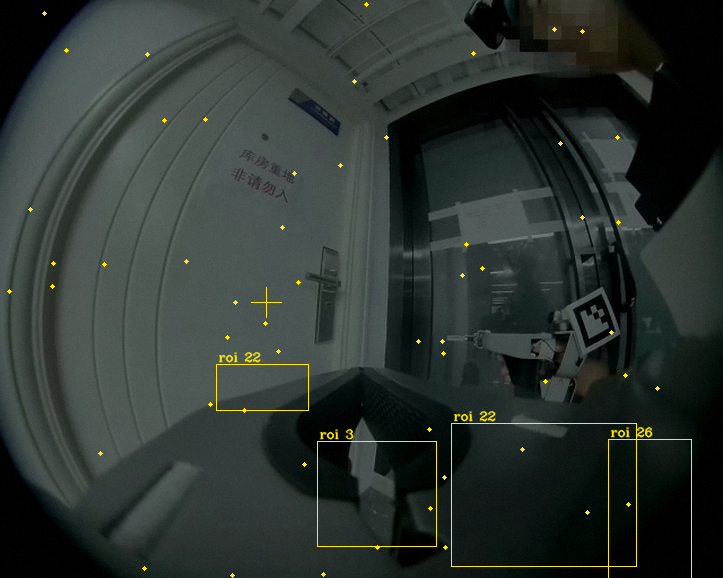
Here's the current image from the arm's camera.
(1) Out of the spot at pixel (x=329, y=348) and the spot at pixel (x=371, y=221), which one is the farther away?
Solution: The spot at pixel (x=371, y=221) is the more distant one.
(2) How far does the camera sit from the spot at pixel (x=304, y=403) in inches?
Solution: Roughly 2.5 inches from the viewpoint.
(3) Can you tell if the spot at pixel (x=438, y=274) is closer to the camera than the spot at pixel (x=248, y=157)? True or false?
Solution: False.
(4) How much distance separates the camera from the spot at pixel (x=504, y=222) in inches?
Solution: Maybe 25.4 inches.
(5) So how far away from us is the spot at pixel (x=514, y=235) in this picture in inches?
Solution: About 24.2 inches.
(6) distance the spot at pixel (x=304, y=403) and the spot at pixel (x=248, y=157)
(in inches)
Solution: Approximately 24.4 inches.
